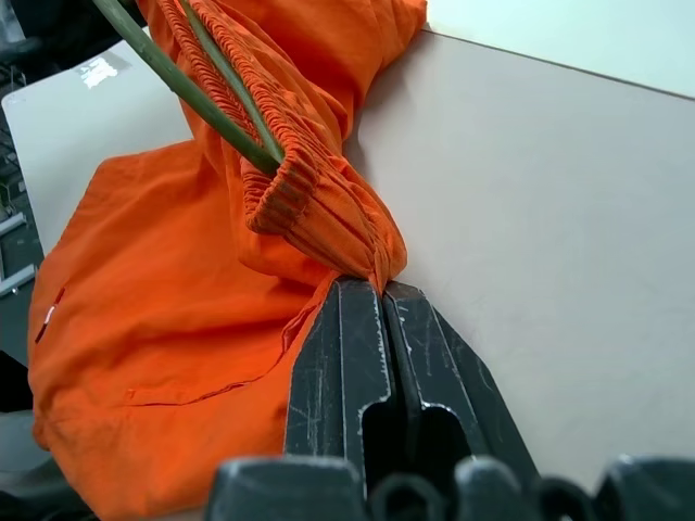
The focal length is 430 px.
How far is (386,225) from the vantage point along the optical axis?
0.311 ft

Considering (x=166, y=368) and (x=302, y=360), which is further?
(x=166, y=368)

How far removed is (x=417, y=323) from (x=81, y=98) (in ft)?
2.064

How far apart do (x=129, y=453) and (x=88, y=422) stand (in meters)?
0.034

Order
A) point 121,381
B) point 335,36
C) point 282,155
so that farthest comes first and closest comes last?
point 335,36
point 121,381
point 282,155

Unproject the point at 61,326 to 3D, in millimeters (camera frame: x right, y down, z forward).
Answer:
(-153, 37, 230)

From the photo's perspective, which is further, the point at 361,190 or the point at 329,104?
the point at 329,104

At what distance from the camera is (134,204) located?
27.3cm

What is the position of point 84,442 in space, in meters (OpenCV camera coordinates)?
(-0.110, 0.078, 0.179)

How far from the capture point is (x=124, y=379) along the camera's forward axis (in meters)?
0.192

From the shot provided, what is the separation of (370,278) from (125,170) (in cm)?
28.3

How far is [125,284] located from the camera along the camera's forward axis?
0.760 feet

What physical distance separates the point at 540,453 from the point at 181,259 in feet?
0.625

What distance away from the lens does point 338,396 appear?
0.189ft

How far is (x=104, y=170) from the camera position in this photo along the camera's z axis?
12.35 inches

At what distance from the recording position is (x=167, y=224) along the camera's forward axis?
259 mm

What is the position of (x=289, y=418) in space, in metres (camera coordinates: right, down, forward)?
(-0.007, 0.021, 0.056)

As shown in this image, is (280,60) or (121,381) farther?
(121,381)

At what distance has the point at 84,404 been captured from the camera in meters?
0.192

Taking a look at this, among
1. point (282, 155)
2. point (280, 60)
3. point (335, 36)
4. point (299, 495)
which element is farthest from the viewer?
point (335, 36)

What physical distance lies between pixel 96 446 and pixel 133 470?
0.028 meters

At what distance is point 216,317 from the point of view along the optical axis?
0.189 m

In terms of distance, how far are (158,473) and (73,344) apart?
0.099 m
